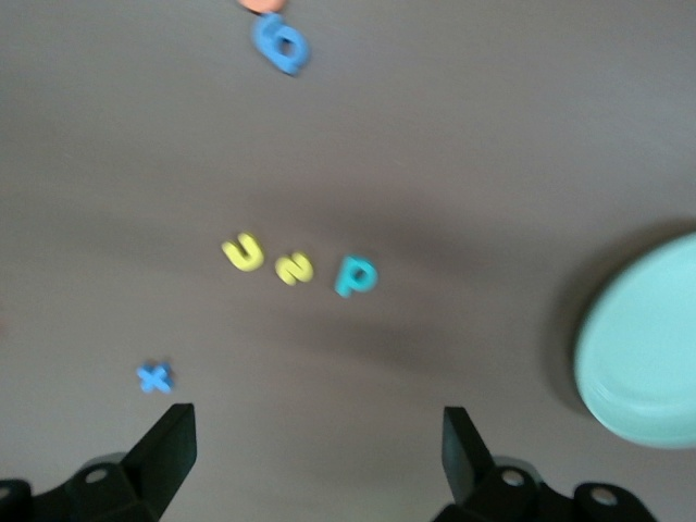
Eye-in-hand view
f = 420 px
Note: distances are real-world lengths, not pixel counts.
Euclidean the point at <599, 268>–the point at <509, 132>:
5 inches
more distant: the point at <145, 442> or the point at <129, 404>:
the point at <129, 404>
camera range to the point at <226, 102>:
11 inches
deeper of the point at <348, 372> and the point at <509, 132>:
the point at <348, 372>
the point at <64, 269> depth value:
13 inches
the point at <599, 268> depth from viewpoint:
13 inches
d(the point at <348, 372>, the point at <145, 442>):
10 inches
